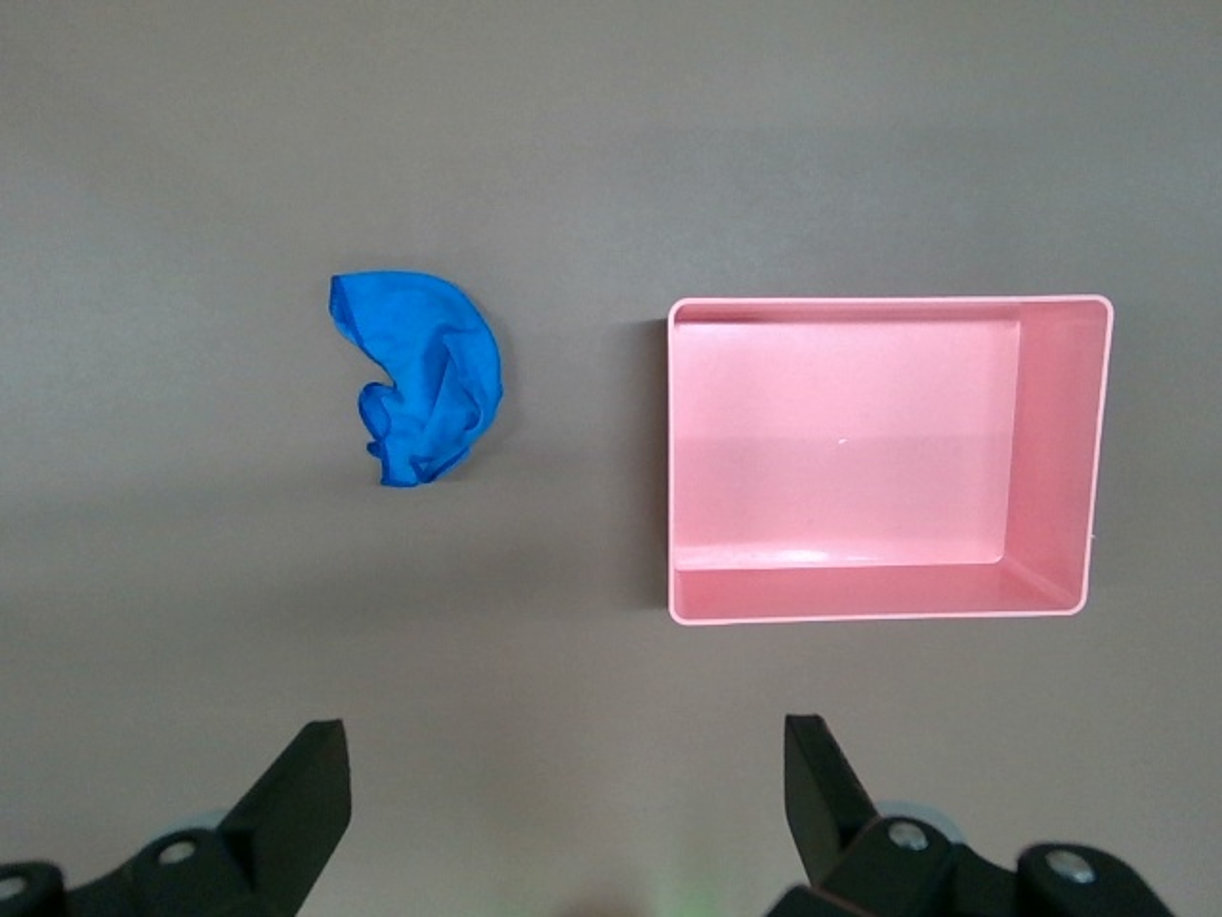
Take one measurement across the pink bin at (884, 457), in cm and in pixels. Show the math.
Physical size ≈ 32.7 cm
Opposite edges: (671, 461), (1097, 459)
Size in pixels = sqrt((1097 - 671)^2 + (461 - 459)^2) = 426 px
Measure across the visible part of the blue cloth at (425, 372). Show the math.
Physical size ≈ 16.6 cm
Opposite edges: (398, 272), (452, 468)
Size in pixels = sqrt((452 - 398)^2 + (468 - 272)^2) = 203 px
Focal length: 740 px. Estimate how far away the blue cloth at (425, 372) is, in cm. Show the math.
Depth = focal length * physical size / size in pixels = 740 * 16.6 / 203 = 60.5 cm
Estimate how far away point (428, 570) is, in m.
0.66
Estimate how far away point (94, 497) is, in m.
0.64
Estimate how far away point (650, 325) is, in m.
0.62
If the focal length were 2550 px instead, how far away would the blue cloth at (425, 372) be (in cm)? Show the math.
Depth = focal length * physical size / size in pixels = 2550 * 16.6 / 203 = 208.5 cm
